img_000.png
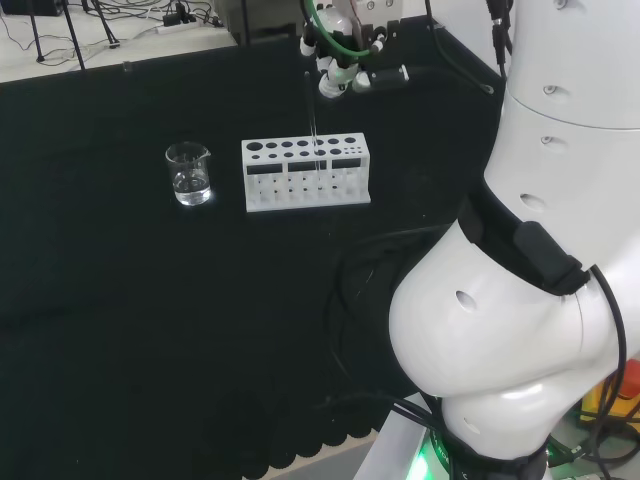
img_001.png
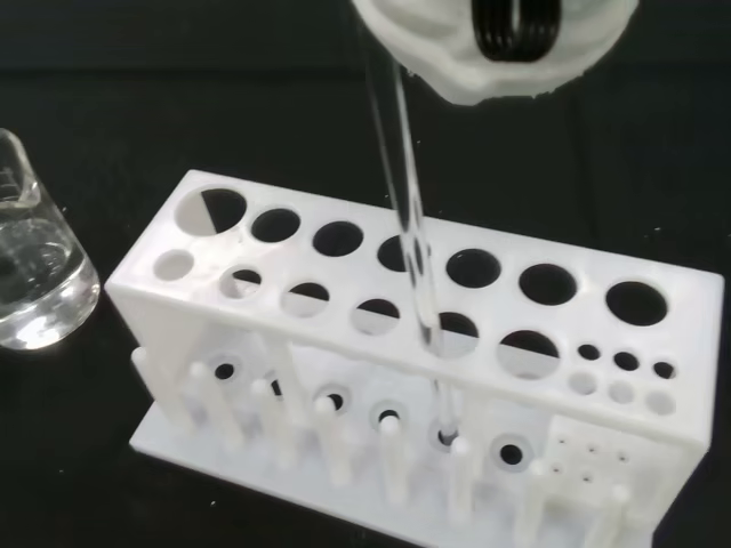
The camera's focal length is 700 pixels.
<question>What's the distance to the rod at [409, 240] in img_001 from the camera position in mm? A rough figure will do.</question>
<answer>219</answer>
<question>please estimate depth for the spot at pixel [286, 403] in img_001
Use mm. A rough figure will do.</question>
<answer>309</answer>
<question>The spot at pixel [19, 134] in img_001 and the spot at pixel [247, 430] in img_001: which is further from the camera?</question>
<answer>spot at pixel [19, 134] in img_001</answer>
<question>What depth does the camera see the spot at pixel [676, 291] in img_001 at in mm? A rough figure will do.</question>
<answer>255</answer>
